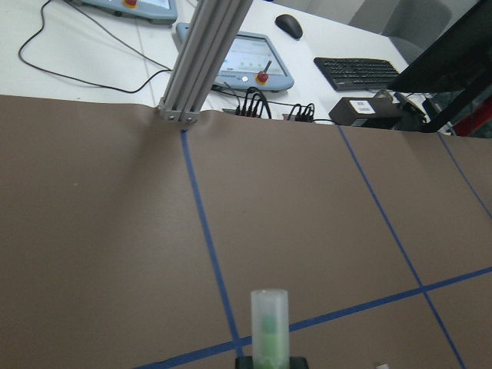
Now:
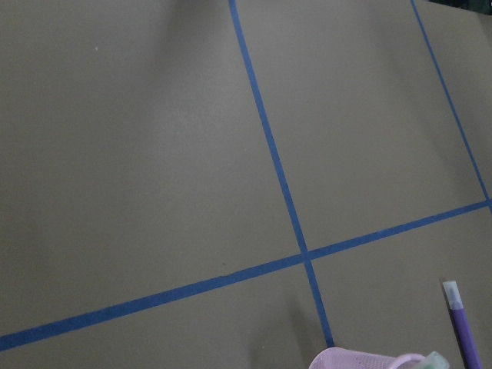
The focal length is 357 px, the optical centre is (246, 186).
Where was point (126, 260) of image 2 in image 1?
[77, 346]
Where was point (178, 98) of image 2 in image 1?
[133, 216]
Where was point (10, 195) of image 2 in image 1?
out of view
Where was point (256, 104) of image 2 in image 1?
[198, 216]
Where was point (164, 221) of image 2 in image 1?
[113, 313]
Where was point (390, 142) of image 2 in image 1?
[319, 241]
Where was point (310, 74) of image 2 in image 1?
[246, 191]
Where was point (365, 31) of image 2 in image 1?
[296, 154]
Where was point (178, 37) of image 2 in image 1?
[137, 171]
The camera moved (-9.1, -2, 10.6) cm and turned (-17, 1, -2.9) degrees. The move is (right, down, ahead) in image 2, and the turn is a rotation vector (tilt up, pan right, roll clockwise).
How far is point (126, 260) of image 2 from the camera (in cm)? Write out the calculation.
Match in image 1: (77, 346)
Lens distortion: small
Without the rotation = (77, 346) rotated by (17, -1, 2.9) degrees = (78, 224)
Shift in x = 78 - 126 = -48 px
Pixels from centre = 78 - 246 = -168 px
Depth = (focal length * move right - pixels from centre * move ahead) / shift = (357 * (-9.1) - (-168) * 10.6) / (-48) = (-3248.7 - (-1780.8)) / (-48) = -1467.9 / (-48) = 30.6 cm
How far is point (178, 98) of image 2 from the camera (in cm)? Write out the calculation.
Match in image 1: (133, 216)
Lens distortion: small
Without the rotation = (133, 216) rotated by (17, -1, 2.9) degrees = (125, 103)
Shift in x = 125 - 178 = -53 px
Pixels from centre = 125 - 246 = -121 px
Depth = (focal length * move right - pixels from centre * move ahead) / shift = (357 * (-9.1) - (-121) * 10.6) / (-53) = (-3248.7 - (-1282.6)) / (-53) = -1966.1 / (-53) = 37.1 cm
